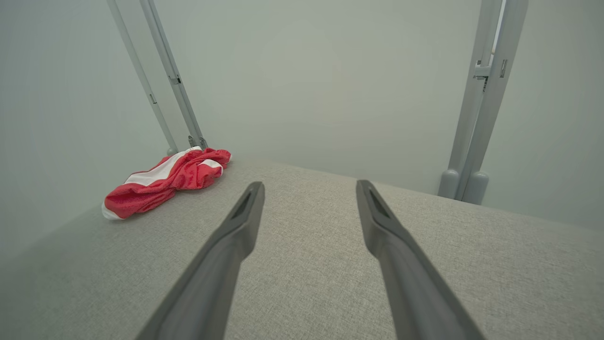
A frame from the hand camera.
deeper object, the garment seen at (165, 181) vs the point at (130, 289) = the garment seen at (165, 181)
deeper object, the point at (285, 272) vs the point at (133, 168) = the point at (133, 168)
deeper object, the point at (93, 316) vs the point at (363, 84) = the point at (363, 84)
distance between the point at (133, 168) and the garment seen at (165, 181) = 52.7 cm
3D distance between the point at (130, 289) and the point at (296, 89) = 56.9 cm
